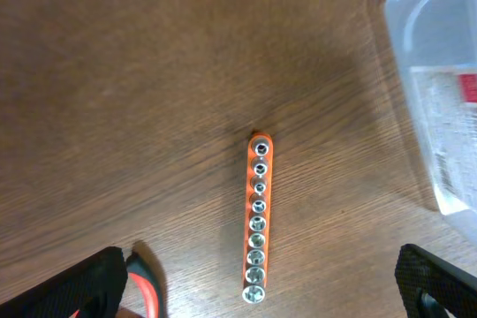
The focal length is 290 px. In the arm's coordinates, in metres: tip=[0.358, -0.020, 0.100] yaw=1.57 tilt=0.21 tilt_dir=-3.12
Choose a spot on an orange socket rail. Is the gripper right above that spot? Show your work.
Orange socket rail: at (261, 147)
Going straight down, the gripper lands at: (263, 176)
Error right in the image ≈ -0.001 m
Error up in the image ≈ 0.019 m
Image right, in the arm's axes = (cos(yaw), sin(yaw)) = (cos(1.57), sin(1.57)) = (0.001, 1.000)
Image up, in the arm's axes = (-sin(yaw), cos(yaw)) = (-1.000, 0.001)
Move = error right · image right + error up · image up = -0.001 · (0.001, 1.000) + 0.019 · (-1.000, 0.001) = (-0.019, -0.001) m
Target = tip + move = (0.358, -0.020) + (-0.019, -0.001) = (0.339, -0.021) m
Distance to move = √((-0.019)² + (-0.001)²) = 0.019 m
Lined up (within 0.02 m)? 0.019 < 0.02, so yes
